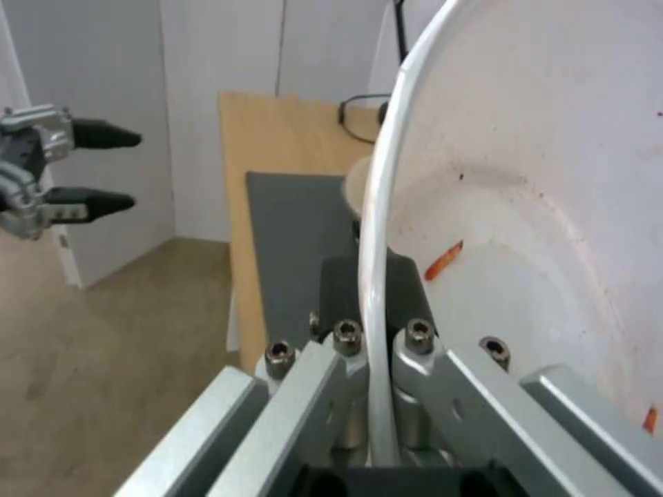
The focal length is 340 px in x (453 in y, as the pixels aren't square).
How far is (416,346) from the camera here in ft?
0.31

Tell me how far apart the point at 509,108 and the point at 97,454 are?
3.991 feet

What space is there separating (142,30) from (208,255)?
0.70 m

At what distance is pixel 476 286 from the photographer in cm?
18.5

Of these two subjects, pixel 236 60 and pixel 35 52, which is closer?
pixel 35 52

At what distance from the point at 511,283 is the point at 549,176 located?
0.05 meters

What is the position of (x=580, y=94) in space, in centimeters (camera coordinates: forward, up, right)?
(17.7, 6.1, 13.2)

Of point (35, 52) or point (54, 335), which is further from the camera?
point (54, 335)

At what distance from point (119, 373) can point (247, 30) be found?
38.07 inches

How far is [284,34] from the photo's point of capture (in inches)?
46.56

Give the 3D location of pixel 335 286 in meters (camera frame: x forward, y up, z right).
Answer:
(0.117, -0.010, 0.001)

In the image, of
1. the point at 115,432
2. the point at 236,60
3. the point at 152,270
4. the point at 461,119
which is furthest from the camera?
the point at 152,270

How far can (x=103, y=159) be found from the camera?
112.0 cm

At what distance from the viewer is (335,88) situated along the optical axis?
136.5 cm

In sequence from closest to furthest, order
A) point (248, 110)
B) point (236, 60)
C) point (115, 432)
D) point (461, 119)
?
point (461, 119), point (248, 110), point (115, 432), point (236, 60)

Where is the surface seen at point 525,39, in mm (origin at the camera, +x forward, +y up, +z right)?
(162, 76, 94)

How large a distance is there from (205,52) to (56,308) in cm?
87.2

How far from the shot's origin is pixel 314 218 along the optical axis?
0.64 meters

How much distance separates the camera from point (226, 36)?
1126 mm

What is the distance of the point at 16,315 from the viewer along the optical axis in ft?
3.77

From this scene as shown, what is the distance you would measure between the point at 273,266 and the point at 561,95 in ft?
1.43

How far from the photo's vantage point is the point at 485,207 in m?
0.19
